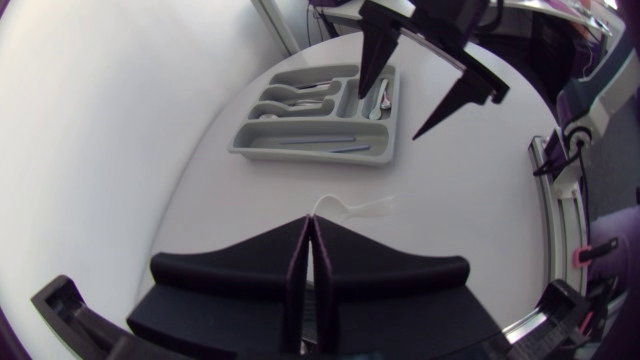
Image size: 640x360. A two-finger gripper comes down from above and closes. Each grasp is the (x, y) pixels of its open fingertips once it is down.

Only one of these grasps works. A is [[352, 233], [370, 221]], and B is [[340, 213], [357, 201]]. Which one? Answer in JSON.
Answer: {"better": "B", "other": "slips"}

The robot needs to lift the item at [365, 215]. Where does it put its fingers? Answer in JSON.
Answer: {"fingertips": [[346, 226], [352, 198]]}

